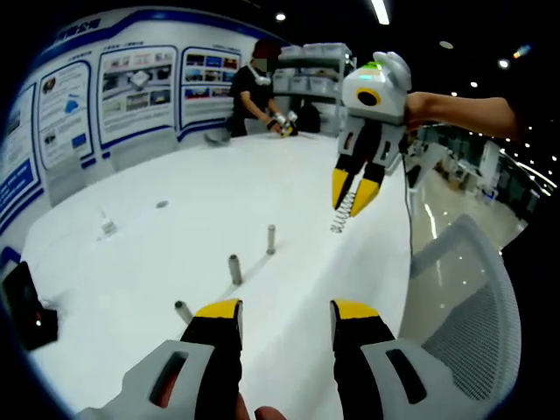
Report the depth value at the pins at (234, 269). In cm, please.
24.1
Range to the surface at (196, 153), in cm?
86.8
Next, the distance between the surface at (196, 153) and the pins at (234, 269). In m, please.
0.838
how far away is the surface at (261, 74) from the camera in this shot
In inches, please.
45.5
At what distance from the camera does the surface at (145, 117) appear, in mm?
1373
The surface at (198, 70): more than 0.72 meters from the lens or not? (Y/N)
Y.
